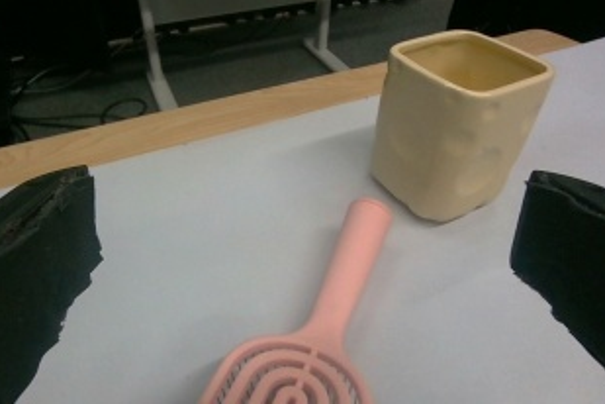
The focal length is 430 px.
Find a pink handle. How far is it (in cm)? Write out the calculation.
Pixel: (367, 222)
Edges: (331, 264), (365, 277)
Size in the image = √((365 - 331)² + (277 - 264)²) = 36 px
Actual size ≈ 2.1 cm
Distance from the camera = focal length · actual size / size in the image = 430 · 2.1 / 36 = 25.1 cm
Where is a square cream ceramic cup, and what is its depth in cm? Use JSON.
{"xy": [466, 151], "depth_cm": 26.2}
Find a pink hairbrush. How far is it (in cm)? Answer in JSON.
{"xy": [290, 369], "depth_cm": 20.0}
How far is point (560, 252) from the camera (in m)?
0.08
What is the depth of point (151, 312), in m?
0.26
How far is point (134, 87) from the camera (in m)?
1.75
